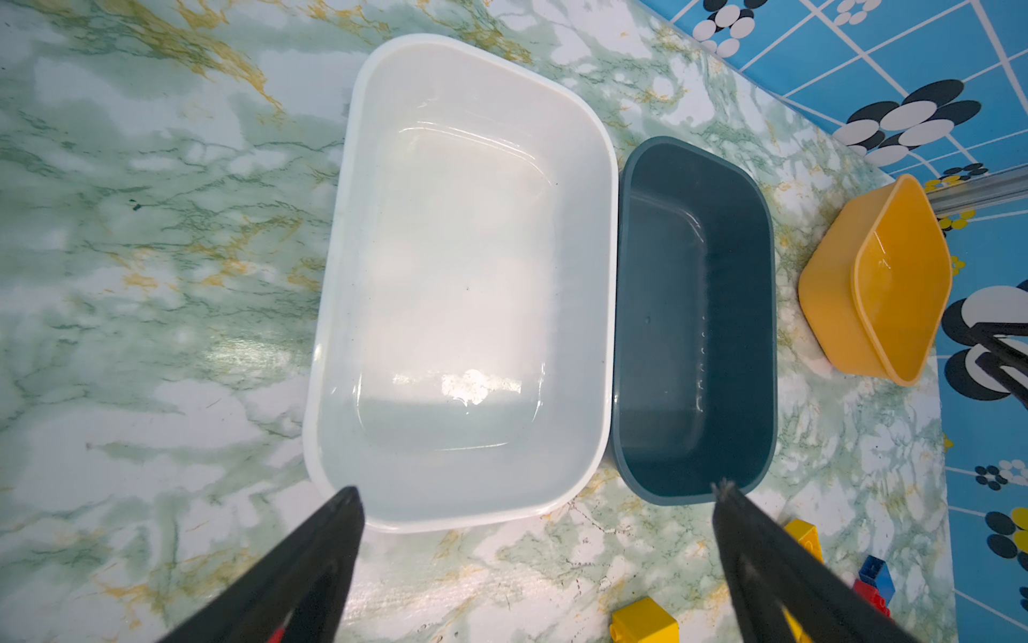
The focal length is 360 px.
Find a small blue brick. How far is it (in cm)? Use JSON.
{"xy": [876, 574], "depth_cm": 42.1}
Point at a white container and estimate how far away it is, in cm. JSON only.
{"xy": [458, 416], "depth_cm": 24.5}
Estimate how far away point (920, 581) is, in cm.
48.3
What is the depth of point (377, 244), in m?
0.234
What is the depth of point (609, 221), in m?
0.240
